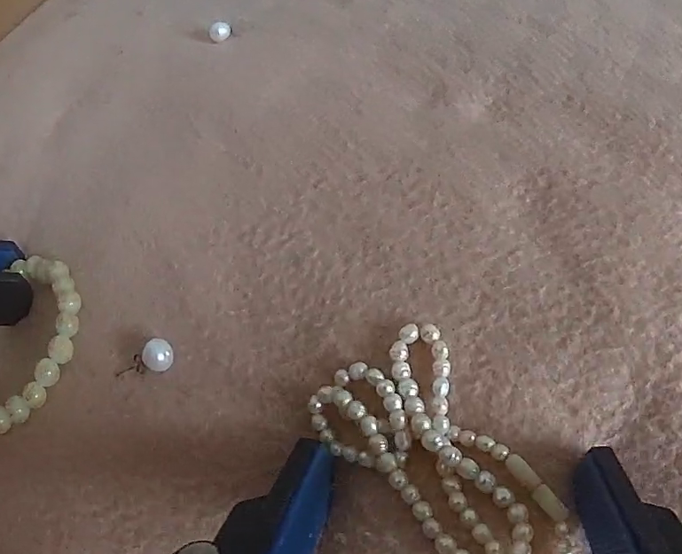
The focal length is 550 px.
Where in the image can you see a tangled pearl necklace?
[443, 456]

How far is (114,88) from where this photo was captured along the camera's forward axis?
0.686 ft

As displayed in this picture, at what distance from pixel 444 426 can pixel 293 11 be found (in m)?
0.187

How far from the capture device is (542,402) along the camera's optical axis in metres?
0.114

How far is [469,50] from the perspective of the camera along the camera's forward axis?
7.30 inches

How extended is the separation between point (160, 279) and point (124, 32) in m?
0.160

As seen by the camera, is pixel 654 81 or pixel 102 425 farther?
pixel 654 81

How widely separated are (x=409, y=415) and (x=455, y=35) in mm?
147

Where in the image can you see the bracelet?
[40,382]

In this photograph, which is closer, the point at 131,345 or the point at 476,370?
the point at 476,370

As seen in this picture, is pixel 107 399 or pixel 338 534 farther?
pixel 107 399

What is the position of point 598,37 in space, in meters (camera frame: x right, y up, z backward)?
(0.097, 0.097, -0.184)

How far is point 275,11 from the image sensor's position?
220mm

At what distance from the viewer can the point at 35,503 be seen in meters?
0.122

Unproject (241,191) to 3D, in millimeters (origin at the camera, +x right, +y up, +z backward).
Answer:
(-31, 26, -163)

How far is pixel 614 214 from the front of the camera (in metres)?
0.137

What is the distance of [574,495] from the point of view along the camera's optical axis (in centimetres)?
10.1

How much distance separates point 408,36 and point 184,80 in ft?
0.292

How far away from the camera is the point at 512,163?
153 mm
